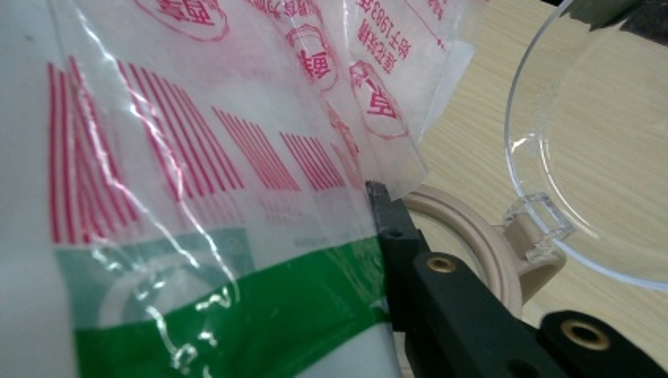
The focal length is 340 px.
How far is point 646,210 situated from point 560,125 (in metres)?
0.092

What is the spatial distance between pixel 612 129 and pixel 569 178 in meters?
0.080

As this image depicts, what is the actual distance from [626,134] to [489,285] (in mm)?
269

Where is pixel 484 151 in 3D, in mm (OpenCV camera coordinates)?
(122, -30, 276)

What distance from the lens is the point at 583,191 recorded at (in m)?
0.249

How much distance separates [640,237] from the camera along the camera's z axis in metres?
0.225

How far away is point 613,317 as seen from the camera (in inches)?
7.62

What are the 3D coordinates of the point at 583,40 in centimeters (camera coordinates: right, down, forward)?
(7.5, -4.4, 10.1)

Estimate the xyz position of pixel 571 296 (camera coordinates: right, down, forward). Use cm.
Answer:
(14.1, 6.4, 20.1)

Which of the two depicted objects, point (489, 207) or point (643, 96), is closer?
point (489, 207)

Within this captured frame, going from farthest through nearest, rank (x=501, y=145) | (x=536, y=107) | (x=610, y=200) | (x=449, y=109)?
(x=449, y=109) → (x=501, y=145) → (x=610, y=200) → (x=536, y=107)

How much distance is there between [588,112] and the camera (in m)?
0.302

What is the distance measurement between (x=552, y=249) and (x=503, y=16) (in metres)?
0.408

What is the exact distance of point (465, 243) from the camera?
0.422 ft

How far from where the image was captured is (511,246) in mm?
122

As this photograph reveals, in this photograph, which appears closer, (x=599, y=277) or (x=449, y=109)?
(x=599, y=277)

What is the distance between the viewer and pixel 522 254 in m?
0.119

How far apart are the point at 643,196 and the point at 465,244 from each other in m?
0.210

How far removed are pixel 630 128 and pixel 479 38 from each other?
177mm

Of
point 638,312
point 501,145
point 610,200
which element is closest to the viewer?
point 638,312

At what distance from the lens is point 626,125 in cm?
29.2

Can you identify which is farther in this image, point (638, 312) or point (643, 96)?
point (643, 96)

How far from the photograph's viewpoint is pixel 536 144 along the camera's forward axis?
0.388 feet
